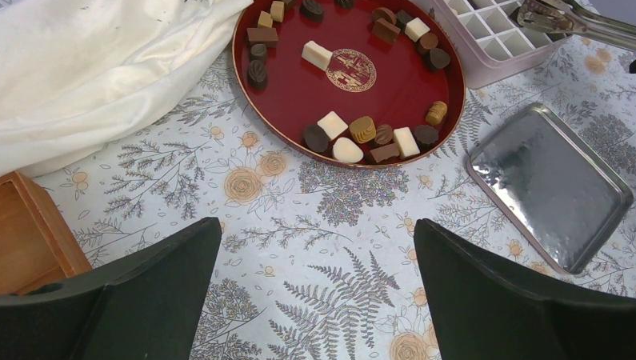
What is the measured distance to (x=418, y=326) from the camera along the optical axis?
0.344 m

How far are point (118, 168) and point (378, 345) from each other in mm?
312

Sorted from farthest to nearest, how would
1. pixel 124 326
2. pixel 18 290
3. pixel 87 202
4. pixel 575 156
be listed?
pixel 575 156 > pixel 87 202 > pixel 18 290 > pixel 124 326

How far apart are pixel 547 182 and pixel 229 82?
42.6 centimetres

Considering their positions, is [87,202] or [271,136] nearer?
[87,202]

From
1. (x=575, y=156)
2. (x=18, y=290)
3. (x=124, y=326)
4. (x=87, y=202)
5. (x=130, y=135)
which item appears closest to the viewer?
(x=124, y=326)

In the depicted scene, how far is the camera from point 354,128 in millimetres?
394

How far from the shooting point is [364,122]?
395 mm

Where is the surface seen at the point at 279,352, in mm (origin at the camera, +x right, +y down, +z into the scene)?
(-35, 156, 311)

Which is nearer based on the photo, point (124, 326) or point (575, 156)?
point (124, 326)

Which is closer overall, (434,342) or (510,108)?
(434,342)

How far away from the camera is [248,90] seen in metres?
0.407

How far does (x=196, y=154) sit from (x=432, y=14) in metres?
0.379

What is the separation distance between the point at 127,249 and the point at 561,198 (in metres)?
0.509

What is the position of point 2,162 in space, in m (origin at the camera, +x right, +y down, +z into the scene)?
(-0.253, -0.014, 0.277)

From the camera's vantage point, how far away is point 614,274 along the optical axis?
1.355 ft

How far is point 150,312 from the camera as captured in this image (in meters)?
0.090

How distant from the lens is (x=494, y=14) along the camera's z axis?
0.494 meters

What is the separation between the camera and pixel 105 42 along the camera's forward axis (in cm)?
35.4

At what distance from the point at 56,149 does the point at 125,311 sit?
0.284 metres

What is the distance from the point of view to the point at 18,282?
0.958 ft

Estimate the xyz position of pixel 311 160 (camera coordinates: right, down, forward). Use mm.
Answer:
(-7, -22, 392)

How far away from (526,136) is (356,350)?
365 millimetres
